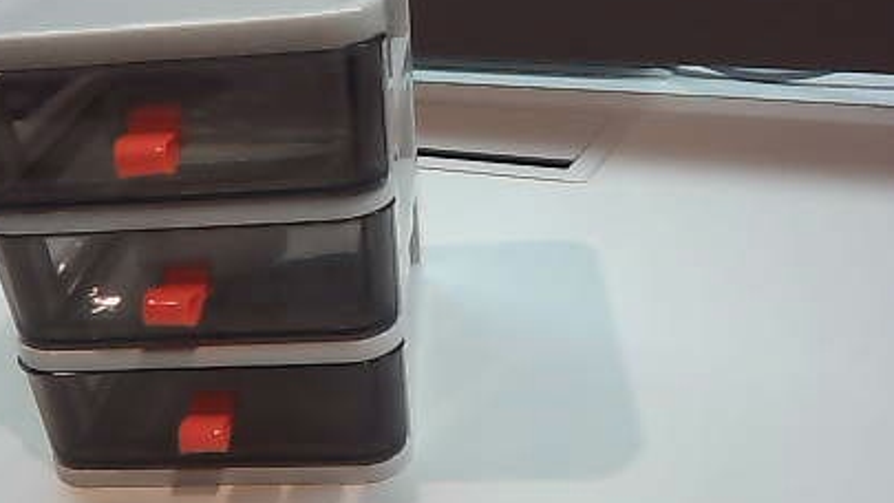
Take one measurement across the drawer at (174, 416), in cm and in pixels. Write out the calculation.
True size ~ 12.4 cm
Opposite edges: (45, 423), (405, 404)
Size in pixels = sqrt((405 - 45)**2 + (423 - 404)**2) = 361 px
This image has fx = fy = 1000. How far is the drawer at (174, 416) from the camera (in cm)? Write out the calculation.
Distance = focal length * true size / size in pixels = 1000 * 12.4 / 361 = 34.3 cm
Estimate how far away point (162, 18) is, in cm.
27.8
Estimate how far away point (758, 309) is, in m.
0.42
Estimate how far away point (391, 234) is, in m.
0.31
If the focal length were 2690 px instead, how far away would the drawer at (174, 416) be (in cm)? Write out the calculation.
Distance = focal length * true size / size in pixels = 2690 * 12.4 / 361 = 92.4 cm
